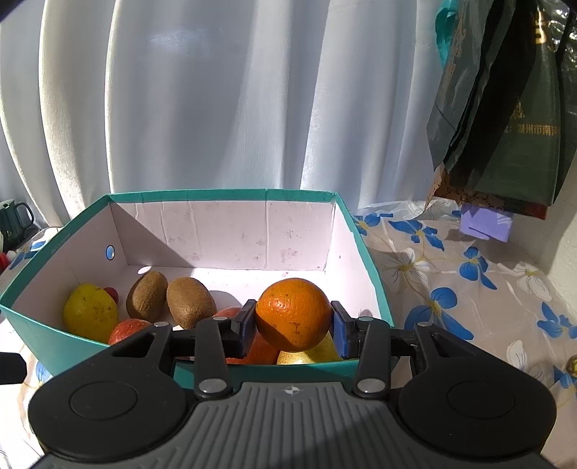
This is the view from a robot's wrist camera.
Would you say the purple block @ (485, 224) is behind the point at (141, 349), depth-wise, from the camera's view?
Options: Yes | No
Yes
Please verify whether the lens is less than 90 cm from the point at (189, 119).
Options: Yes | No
Yes
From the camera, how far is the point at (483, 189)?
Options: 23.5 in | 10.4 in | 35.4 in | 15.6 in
10.4 in
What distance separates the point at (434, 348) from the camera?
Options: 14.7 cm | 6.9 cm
6.9 cm
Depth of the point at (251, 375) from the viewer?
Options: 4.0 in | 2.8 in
4.0 in
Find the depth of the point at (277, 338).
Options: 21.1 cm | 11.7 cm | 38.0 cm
11.7 cm
